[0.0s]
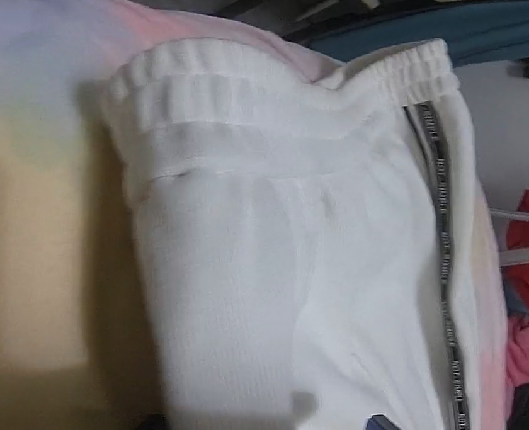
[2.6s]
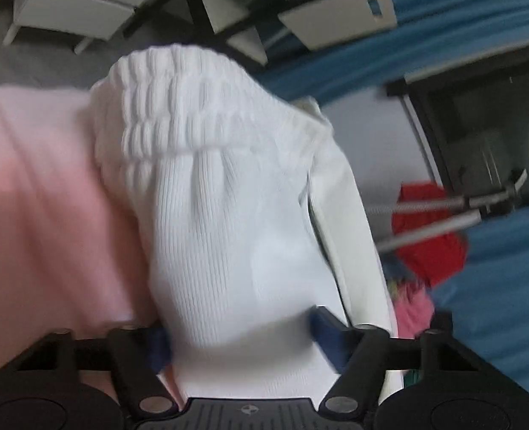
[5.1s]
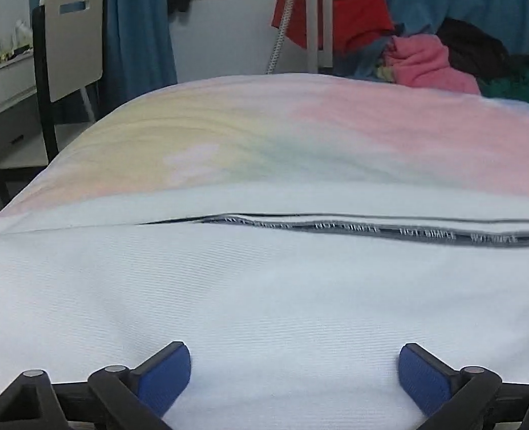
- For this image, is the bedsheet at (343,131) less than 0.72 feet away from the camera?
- No
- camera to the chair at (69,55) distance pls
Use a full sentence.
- The camera is separated from the chair at (69,55) by 3.6 feet.
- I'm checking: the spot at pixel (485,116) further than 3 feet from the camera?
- No
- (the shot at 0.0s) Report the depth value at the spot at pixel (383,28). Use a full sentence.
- The spot at pixel (383,28) has a depth from the camera of 5.8 feet.
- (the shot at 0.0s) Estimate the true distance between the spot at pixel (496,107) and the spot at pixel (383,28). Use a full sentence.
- The actual distance between the spot at pixel (496,107) and the spot at pixel (383,28) is close to 1.8 feet.
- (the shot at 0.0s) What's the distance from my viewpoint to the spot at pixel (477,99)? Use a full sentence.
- The distance between the lens and the spot at pixel (477,99) is 5.7 feet.
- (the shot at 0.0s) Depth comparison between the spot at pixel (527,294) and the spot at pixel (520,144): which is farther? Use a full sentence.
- Comparing the spot at pixel (527,294) with the spot at pixel (520,144), the object at greater depth is the spot at pixel (520,144).
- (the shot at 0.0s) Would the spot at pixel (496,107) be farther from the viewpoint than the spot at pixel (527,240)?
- Yes
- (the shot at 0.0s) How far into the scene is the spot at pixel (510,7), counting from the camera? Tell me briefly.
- The depth of the spot at pixel (510,7) is 5.0 feet.
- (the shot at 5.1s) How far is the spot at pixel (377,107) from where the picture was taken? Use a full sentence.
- The distance from the camera to the spot at pixel (377,107) is 1.6 feet.
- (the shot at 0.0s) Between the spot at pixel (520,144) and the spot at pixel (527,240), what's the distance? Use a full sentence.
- The distance of the spot at pixel (520,144) from the spot at pixel (527,240) is about 1.6 feet.
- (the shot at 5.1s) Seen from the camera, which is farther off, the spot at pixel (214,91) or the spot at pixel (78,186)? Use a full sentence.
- Comparing the spot at pixel (214,91) with the spot at pixel (78,186), the object at greater depth is the spot at pixel (214,91).
